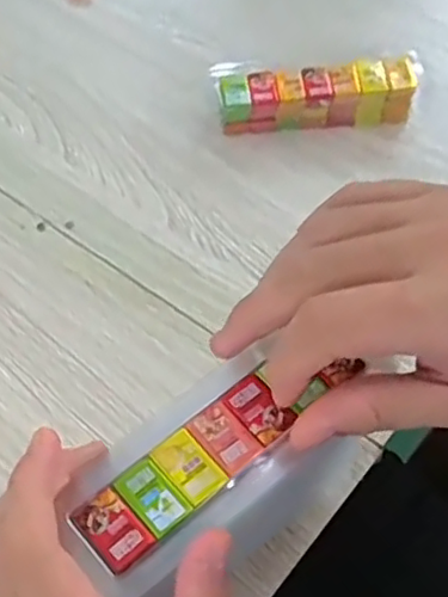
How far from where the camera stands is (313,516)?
362mm

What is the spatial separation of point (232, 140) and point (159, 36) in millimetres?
119

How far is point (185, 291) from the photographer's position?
44.2cm

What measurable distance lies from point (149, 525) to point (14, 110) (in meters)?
0.373

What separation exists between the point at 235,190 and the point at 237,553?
23.9cm

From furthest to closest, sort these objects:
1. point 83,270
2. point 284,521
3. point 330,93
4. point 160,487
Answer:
point 330,93 → point 83,270 → point 284,521 → point 160,487

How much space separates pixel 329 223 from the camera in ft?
0.840

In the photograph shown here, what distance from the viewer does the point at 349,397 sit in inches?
9.40

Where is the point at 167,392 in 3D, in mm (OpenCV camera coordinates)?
(-32, 53, 400)

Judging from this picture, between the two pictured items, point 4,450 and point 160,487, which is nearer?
point 160,487

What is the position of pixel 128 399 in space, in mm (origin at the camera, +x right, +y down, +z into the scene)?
(-54, 57, 400)

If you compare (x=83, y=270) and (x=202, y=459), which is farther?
(x=83, y=270)

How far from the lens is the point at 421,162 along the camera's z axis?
503 millimetres

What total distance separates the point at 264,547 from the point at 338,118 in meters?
0.296

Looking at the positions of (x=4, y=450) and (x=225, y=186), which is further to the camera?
(x=225, y=186)

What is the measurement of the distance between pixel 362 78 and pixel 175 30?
6.02 inches

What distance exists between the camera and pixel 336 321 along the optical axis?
225 mm

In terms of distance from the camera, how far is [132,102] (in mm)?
531

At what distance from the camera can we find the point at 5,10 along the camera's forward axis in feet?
1.916

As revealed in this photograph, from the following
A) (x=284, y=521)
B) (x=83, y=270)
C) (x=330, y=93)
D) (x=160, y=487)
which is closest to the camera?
(x=160, y=487)

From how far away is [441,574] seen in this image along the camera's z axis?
0.539 meters

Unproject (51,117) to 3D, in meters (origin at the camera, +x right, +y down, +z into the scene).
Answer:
(-0.120, -0.122, 0.519)
